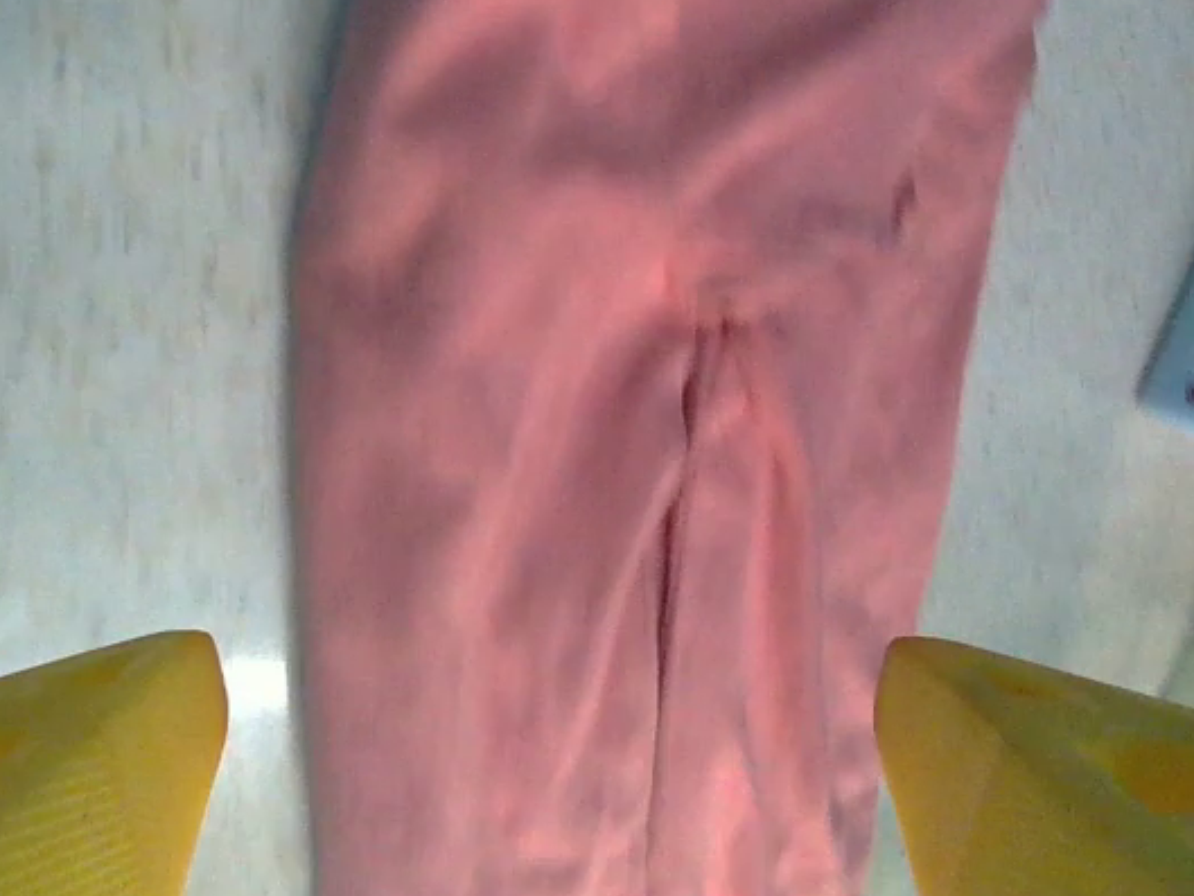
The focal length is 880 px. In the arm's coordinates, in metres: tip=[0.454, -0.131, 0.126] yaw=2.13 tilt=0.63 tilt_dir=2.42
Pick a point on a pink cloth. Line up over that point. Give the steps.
Pink cloth: at (687, 77)
Going straight down, the gripper lands at: (242, 396)
Offset right in the image ≈ 0.112 m
Offset up in the image ≈ 0.062 m
Image right, in the arm's axes = (cos(yaw), sin(yaw)) = (cos(2.13), sin(2.13)) = (-0.531, 0.848)
Image up, in the arm's axes = (-sin(yaw), cos(yaw)) = (-0.848, -0.531)
Move = offset right × image right + offset up × image up = 0.112 × (-0.531, 0.848) + 0.062 × (-0.848, -0.531) = (-0.112, 0.062) m
Goal = tip + move = (0.454, -0.131) + (-0.112, 0.062) = (0.342, -0.069) m
Distance to move = √((-0.112)² + 0.062²) = 0.128 m
Already lined up (within 0.02 m)? 0.128 ≥ 0.02, so no
